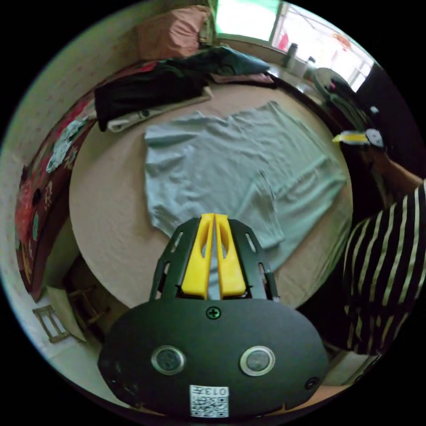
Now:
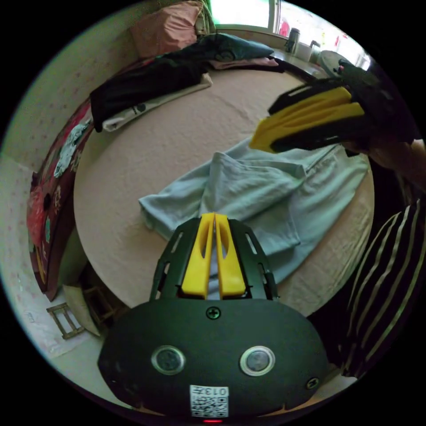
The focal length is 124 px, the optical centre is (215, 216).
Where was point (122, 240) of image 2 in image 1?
[122, 238]
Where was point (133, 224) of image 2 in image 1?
[135, 222]
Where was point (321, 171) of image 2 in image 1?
[303, 183]
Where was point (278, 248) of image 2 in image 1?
[266, 244]
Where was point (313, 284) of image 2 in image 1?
[298, 278]
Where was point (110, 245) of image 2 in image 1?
[109, 242]
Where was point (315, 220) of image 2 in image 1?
[297, 223]
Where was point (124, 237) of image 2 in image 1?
[125, 235]
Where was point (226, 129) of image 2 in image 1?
[223, 141]
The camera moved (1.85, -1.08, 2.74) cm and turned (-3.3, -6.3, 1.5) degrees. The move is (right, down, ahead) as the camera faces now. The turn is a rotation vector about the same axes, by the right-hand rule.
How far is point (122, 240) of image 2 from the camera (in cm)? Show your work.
Same point in image 1: (122, 238)
Lens distortion: too large to triangulate
Estimated depth ≈ 18.9 cm
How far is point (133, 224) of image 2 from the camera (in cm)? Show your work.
Same point in image 1: (135, 222)
Lens distortion: too large to triangulate
Estimated depth ≈ 19.1 cm
